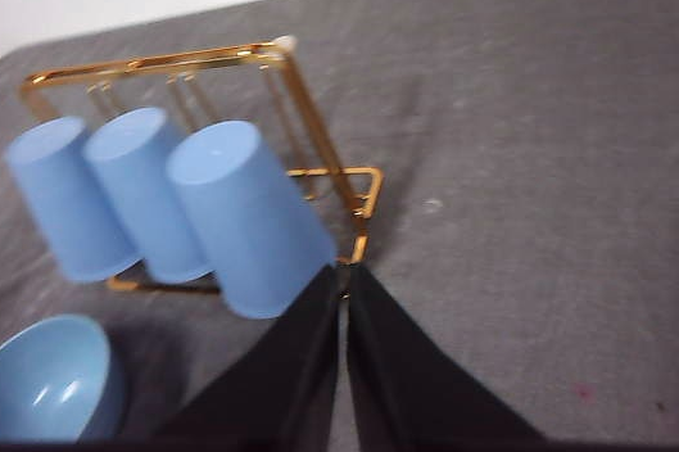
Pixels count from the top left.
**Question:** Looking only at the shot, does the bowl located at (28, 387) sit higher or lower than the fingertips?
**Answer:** lower

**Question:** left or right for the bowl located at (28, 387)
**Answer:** left

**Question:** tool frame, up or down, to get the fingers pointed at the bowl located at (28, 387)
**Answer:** down

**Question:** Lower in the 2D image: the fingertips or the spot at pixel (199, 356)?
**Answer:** the spot at pixel (199, 356)

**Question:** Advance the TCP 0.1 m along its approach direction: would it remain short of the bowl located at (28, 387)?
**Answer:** yes

